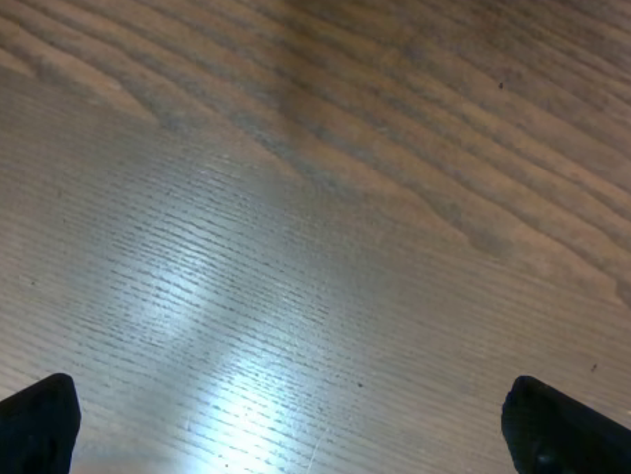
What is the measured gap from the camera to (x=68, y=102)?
203 mm

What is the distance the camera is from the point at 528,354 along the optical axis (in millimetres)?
245

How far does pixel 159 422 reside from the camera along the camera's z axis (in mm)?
251

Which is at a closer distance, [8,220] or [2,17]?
[2,17]

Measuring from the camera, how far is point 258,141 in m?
0.211

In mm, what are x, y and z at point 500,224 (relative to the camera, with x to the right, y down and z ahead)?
(90, -6, 225)

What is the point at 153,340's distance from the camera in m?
0.237

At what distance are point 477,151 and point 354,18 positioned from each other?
8.3 cm

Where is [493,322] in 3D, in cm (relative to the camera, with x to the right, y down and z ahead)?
(9.3, 4.5, 23.9)

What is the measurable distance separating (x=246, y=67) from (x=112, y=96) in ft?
0.210

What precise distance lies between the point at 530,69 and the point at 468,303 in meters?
0.114

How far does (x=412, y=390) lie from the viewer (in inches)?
9.81

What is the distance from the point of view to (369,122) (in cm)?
21.0

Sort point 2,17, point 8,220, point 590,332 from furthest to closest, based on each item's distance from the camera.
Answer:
1. point 590,332
2. point 8,220
3. point 2,17

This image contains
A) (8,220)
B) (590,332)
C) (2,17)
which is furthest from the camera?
(590,332)

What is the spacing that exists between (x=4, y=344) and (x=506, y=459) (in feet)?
0.958

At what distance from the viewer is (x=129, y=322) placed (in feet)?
0.766

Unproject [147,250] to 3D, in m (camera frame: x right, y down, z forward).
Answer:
(-0.086, 0.007, 0.223)

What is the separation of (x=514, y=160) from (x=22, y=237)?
246mm

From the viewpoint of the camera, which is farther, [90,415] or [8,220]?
[90,415]

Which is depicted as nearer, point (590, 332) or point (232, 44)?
point (232, 44)

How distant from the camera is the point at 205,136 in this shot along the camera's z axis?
8.24 inches

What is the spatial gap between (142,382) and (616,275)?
10.09 inches
